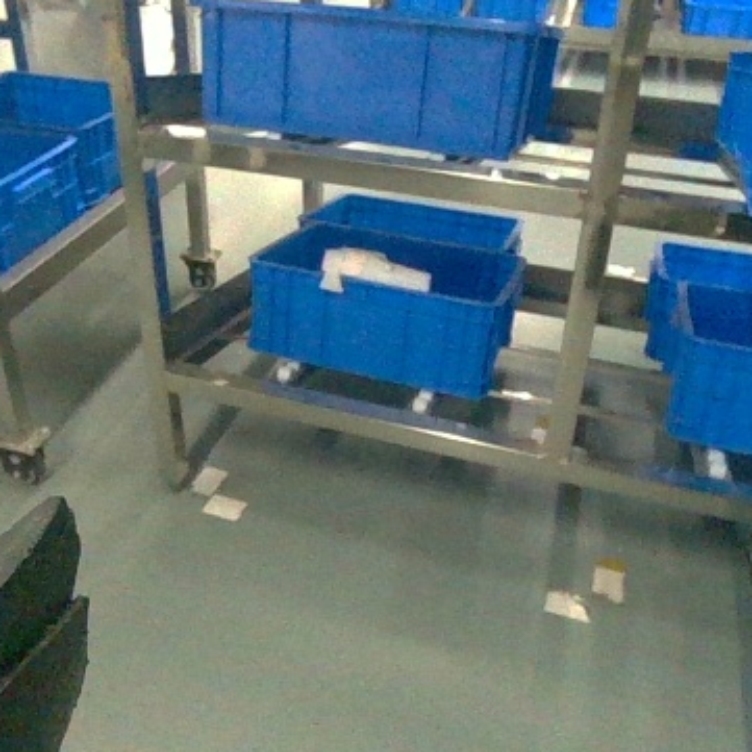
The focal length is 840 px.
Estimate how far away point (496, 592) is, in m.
1.36
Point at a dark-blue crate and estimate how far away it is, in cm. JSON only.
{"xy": [434, 340], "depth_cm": 133.8}
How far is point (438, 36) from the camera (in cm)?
105.8
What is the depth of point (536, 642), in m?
1.28
